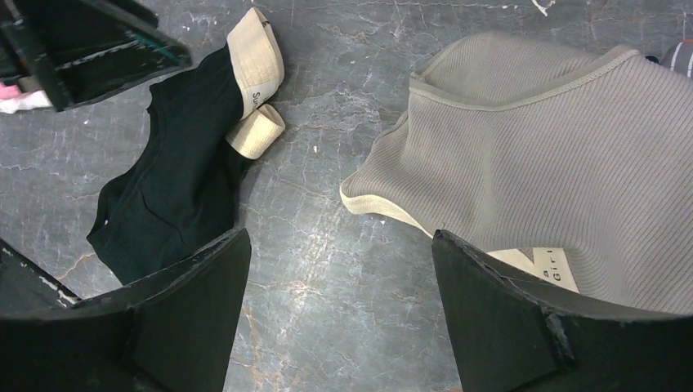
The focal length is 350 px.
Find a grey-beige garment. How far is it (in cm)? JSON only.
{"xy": [533, 155], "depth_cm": 17.5}
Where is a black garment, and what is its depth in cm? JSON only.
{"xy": [169, 203], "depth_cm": 27.2}
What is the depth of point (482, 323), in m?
0.096
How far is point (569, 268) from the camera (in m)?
0.160
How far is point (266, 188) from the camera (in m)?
0.293
